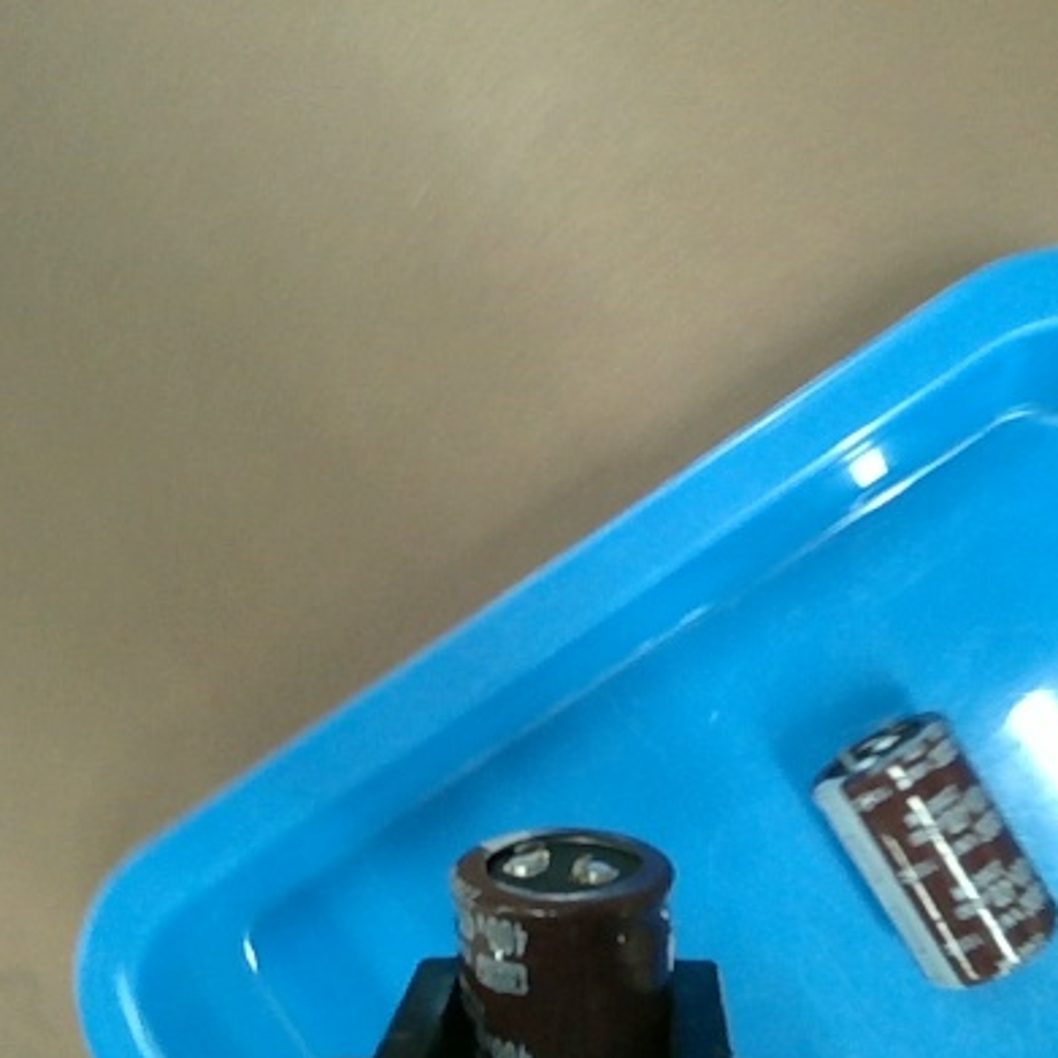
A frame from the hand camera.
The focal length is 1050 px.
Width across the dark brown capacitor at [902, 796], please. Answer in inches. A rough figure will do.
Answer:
around 1 inch
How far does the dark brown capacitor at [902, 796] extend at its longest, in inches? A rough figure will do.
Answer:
around 2 inches
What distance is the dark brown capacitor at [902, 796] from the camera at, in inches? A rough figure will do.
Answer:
around 8 inches
